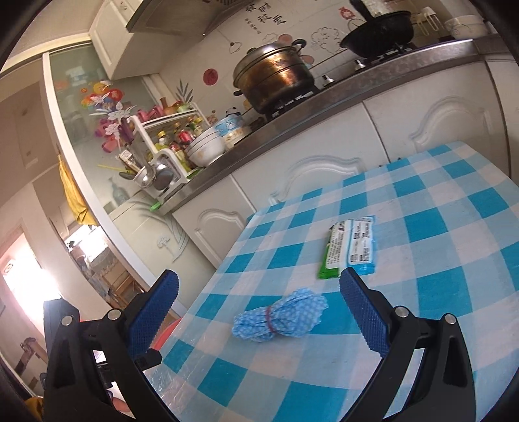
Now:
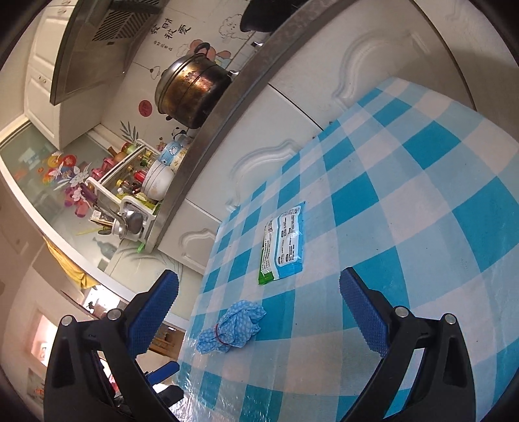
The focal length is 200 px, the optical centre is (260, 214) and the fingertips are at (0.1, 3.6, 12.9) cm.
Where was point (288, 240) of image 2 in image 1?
[363, 242]
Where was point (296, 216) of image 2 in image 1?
[370, 224]
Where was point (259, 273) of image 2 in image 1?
[322, 267]
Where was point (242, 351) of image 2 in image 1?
[291, 342]
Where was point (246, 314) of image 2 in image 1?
[315, 302]
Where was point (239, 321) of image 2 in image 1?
[304, 308]
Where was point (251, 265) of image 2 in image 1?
[305, 258]
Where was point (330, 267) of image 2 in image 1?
[405, 274]
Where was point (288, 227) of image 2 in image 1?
[362, 231]
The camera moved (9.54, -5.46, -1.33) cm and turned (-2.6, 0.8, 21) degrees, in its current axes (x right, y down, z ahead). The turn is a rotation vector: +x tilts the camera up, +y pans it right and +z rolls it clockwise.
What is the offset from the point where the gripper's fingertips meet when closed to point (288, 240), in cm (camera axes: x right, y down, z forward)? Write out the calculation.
Same point in image 1: (363, 242)
Lens distortion: too large to triangulate
Depth ≈ 24.5 cm
Right of the camera = (x - centre x) * depth / focal length = (288 - 260) * 24.5 / 200 = 3.4 cm
Down from the camera = (y - centre y) * depth / focal length = (240 - 214) * 24.5 / 200 = 3.2 cm
Offset = (right, down, depth) - fingertips = (3.4, 3.2, 24.5) - (0.1, 3.6, 12.9) = (3.3, -0.4, 11.6) cm
Between the fingers? no
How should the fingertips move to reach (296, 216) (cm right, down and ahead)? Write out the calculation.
Same point in image 1: (370, 224)
Lens distortion: too large to triangulate
Depth ≈ 26.3 cm
Right of the camera ≈ 4.7 cm
Down from the camera ≈ 0.1 cm
Offset = (right, down, depth) - fingertips = (4.7, 0.1, 26.3) - (0.1, 3.6, 12.9) = (4.6, -3.5, 13.4) cm
Between the fingers? no
